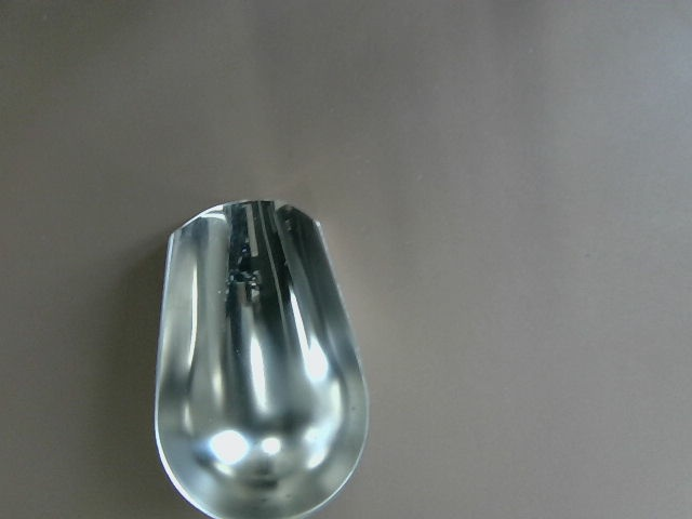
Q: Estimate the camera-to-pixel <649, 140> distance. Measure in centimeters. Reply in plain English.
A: Maybe 25.9 cm.
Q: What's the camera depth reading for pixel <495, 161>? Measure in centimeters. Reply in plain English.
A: About 25.4 cm from the camera.
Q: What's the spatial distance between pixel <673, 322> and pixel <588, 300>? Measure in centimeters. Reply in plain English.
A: I'd say 5.2 cm.
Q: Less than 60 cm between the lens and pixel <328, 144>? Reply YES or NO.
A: YES
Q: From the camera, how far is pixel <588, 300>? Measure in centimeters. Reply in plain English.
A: 27.0 cm or so.
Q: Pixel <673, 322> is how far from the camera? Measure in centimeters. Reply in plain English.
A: Approximately 27.6 cm.
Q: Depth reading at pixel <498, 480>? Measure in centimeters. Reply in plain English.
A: 28.2 cm, roughly.
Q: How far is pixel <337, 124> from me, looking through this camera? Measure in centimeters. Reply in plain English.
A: I'd estimate 24.5 cm.
